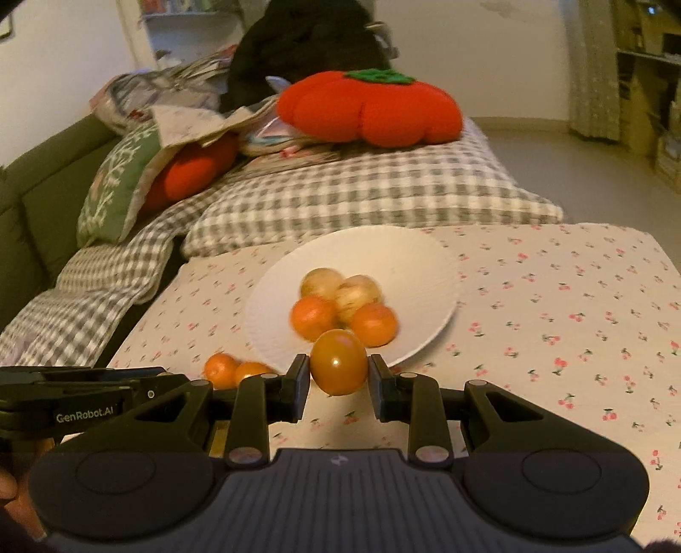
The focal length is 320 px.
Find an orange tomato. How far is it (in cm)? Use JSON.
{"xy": [338, 361], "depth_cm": 13.6}
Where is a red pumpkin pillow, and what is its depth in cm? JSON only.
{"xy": [370, 108], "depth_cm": 44.7}
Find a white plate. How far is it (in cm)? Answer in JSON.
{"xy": [417, 263], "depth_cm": 31.6}
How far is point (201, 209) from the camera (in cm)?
60.3
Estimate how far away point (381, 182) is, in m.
0.424
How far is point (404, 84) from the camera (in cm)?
48.4
